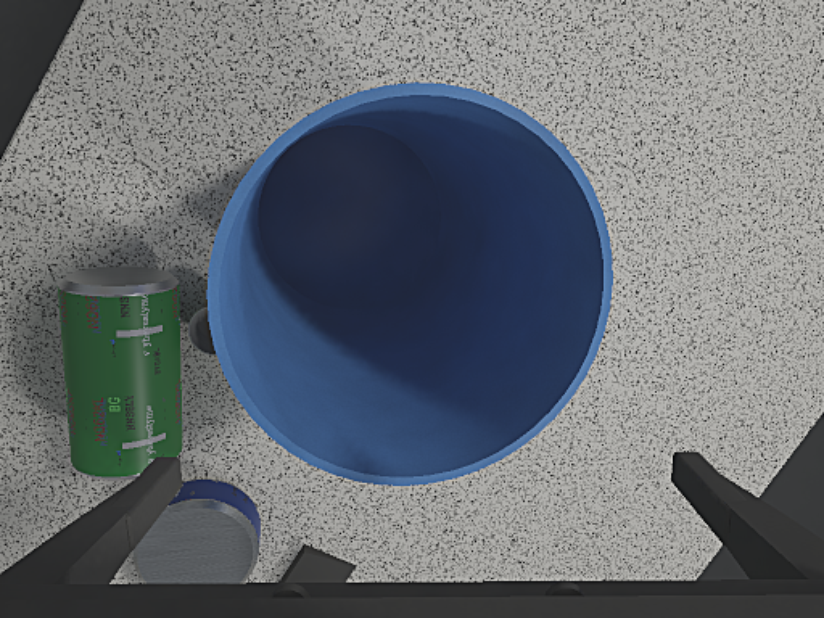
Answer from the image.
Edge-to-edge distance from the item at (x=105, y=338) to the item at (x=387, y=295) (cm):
5
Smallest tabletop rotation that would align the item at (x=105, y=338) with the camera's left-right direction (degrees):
86
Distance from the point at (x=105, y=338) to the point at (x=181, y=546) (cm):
17
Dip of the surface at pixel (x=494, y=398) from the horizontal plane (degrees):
90
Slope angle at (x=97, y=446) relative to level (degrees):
16
